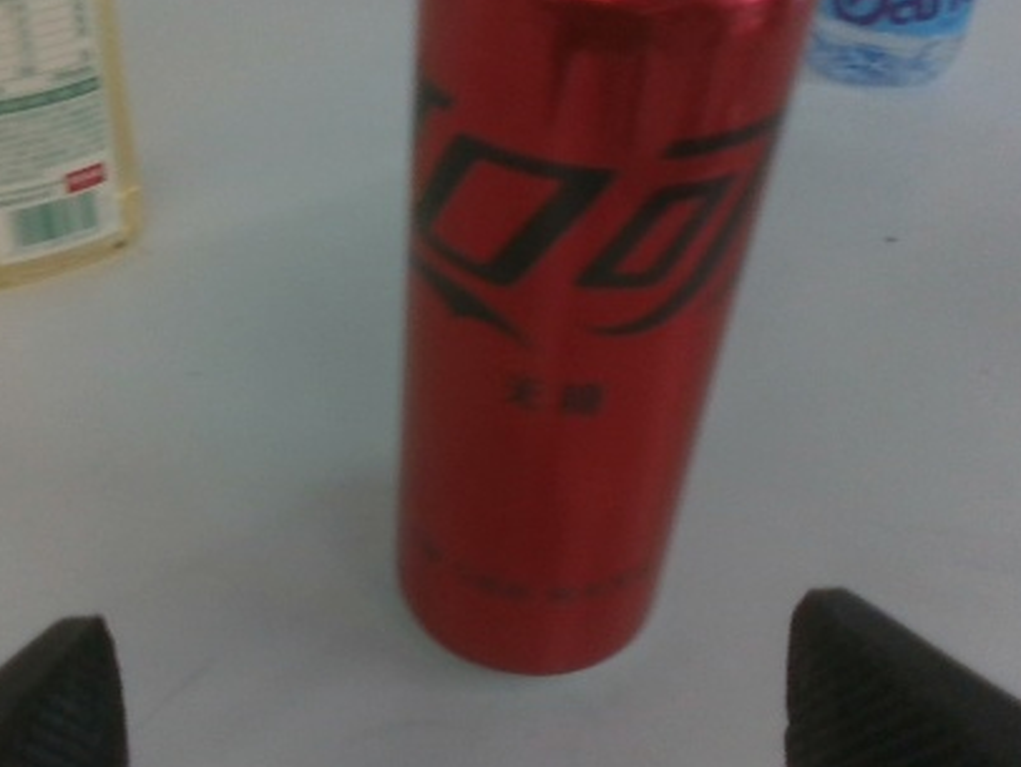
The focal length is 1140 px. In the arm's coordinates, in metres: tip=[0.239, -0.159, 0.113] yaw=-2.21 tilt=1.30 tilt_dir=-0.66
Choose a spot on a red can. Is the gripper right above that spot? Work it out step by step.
Red can: pixel (607, 54)
Going straight down, the gripper lands: below the image
Offset right in the image: about 0.017 m
Offset up in the image: about 0.066 m
Image right, in the arm's axes = (cos(yaw), sin(yaw)) = (cos(-2.21), sin(-2.21)) = (-0.597, -0.803)
Image up, in the arm's axes = (-sin(yaw), cos(yaw)) = (0.803, -0.597)
Move = offset right * image right + offset up * image up = 0.017 * (-0.597, -0.803) + 0.066 * (0.803, -0.597) = (0.043, -0.053) m
New position = tip + move = (0.239, -0.159) + (0.043, -0.053) = (0.282, -0.212) m
Distance to move = sqrt(0.043^2 + (-0.053)^2) = 0.068 m
Lined up (within 0.02 m)? 0.068 >= 0.02, so no
